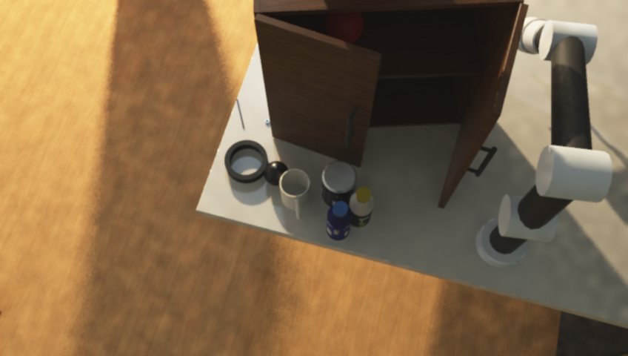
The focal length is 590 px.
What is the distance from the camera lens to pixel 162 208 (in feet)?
6.669

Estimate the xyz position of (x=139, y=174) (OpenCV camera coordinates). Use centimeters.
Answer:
(-61.0, -1.2, 208.0)

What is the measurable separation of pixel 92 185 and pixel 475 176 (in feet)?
4.373

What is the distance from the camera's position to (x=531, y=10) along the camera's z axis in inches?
60.89

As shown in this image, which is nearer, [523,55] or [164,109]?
[523,55]

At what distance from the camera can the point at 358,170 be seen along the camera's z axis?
1381 millimetres

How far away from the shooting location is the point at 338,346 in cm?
186.1

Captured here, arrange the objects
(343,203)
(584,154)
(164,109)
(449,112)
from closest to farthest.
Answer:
(584,154) → (343,203) → (449,112) → (164,109)

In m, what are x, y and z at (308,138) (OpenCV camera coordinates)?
(-0.013, -0.089, 1.340)

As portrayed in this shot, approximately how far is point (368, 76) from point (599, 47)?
0.811 metres

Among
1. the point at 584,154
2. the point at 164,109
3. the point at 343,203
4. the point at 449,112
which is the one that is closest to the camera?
the point at 584,154

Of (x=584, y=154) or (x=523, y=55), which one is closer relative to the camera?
(x=584, y=154)

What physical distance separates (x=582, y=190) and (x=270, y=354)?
121.3cm

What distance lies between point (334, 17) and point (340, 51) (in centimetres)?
22.8

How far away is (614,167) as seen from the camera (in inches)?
54.41

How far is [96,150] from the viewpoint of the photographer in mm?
2115

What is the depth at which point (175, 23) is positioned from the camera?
231.6 centimetres

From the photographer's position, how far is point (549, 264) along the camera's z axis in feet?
4.256

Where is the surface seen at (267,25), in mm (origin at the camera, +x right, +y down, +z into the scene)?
(-77, -255, 995)

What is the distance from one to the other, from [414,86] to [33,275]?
137.6 cm

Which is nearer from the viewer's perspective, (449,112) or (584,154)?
(584,154)

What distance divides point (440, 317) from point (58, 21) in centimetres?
180.5

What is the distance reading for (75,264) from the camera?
77.23 inches
